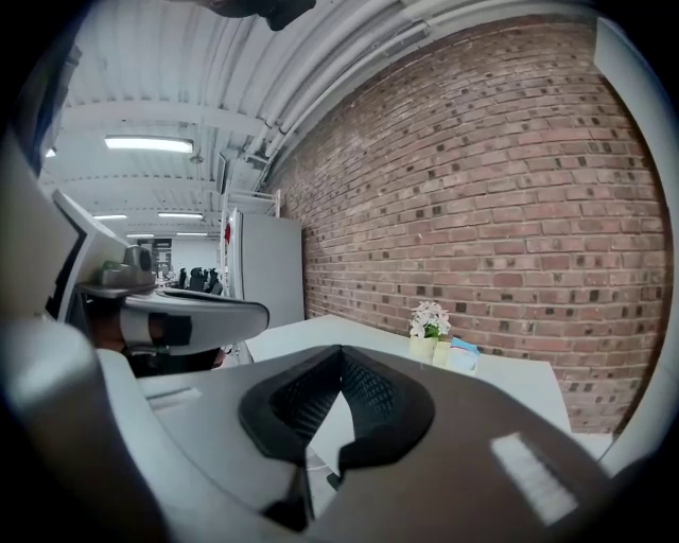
**What's the depth to the spot at (341, 145)?**
101.1 cm.

**Estimate, in the real 3D scene, the distance from the spot at (341, 145) to the spot at (250, 202).**
120.4 cm.

**Would you say the spot at (406, 209) or the spot at (484, 259) is farther from the camera?**
The spot at (406, 209).

**Need depth of the spot at (260, 273) from the camera.**
107.0 cm.

